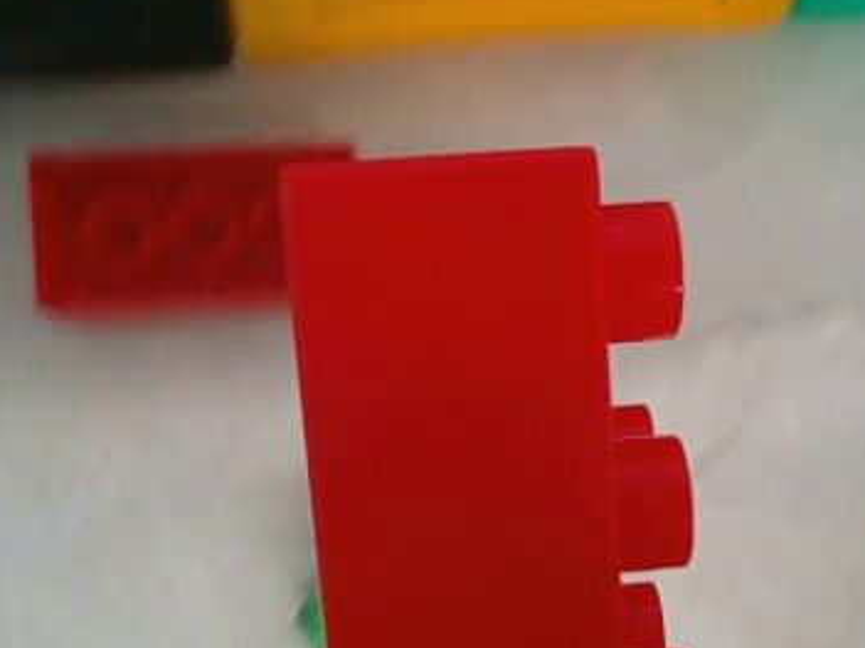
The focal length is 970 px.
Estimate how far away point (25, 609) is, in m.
0.20
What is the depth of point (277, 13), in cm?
18.4
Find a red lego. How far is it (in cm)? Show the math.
Location: (158, 227)
Edges: (190, 150), (194, 307)
Apparent size = √((194 - 190)² + (307 - 150)²) = 157 px
True size ≈ 3.3 cm
Depth = focal length × true size / apparent size = 970 × 3.3 / 157 = 20.4 cm
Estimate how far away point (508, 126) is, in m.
0.23
